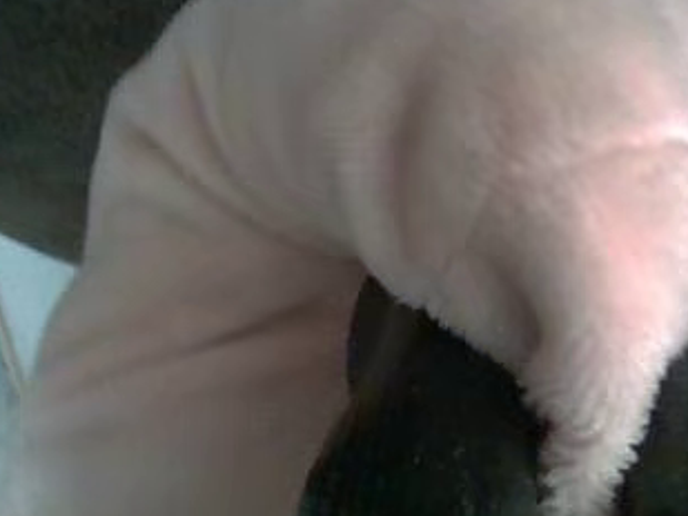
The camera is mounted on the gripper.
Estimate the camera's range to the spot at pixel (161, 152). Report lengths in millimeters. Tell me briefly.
Roughly 104 millimetres.

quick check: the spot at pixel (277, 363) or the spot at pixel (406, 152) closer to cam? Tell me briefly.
Going with the spot at pixel (406, 152).

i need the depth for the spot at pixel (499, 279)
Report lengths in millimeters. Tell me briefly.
60 millimetres from the camera.

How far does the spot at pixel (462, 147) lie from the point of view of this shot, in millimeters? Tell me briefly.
62 millimetres or so.

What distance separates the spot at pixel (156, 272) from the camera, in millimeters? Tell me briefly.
110 millimetres or so.

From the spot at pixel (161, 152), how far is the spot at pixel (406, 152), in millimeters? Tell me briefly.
I get 45 millimetres.

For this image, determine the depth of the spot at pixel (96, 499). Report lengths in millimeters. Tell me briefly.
It's about 114 millimetres away.

